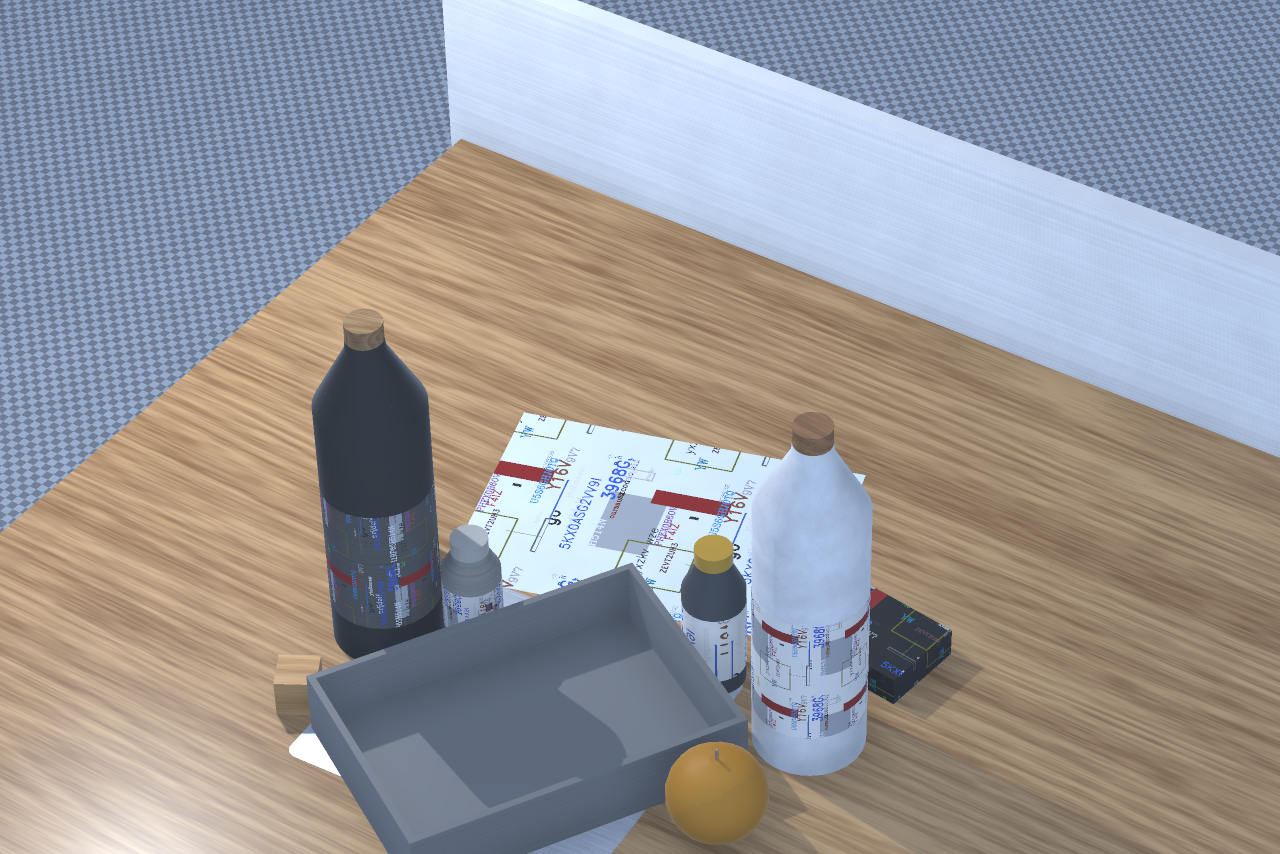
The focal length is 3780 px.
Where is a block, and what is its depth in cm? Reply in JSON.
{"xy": [294, 682], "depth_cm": 290.2}
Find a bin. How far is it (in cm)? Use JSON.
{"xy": [522, 720], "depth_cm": 290.8}
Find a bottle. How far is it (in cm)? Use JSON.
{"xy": [470, 576], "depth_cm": 292.2}
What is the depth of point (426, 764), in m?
2.874
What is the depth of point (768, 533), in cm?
272.2
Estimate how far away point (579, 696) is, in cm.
292.7
